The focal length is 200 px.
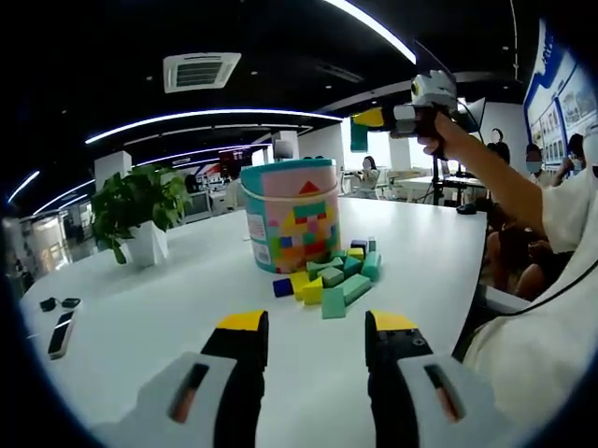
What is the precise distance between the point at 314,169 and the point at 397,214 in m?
0.491

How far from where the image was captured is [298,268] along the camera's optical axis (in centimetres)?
35.9

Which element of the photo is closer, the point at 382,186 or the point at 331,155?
the point at 382,186

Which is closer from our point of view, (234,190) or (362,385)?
(362,385)

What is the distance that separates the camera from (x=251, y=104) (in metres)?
3.845

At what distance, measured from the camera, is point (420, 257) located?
358 mm

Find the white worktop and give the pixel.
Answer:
(168, 317)

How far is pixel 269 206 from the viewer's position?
32.8 centimetres

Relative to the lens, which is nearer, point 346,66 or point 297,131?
point 346,66

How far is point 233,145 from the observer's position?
6.169m

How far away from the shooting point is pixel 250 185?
0.333 m

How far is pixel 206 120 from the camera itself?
408.0cm

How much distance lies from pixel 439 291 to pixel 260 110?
468.9cm

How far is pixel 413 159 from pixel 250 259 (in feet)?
16.347

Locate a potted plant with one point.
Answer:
[137,212]

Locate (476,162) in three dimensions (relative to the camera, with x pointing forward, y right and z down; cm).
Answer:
(23.2, 27.4, -10.7)

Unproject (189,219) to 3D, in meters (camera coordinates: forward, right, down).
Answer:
(2.381, -1.732, -0.097)

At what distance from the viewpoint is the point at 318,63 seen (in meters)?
2.542

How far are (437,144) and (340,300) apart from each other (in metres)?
0.287
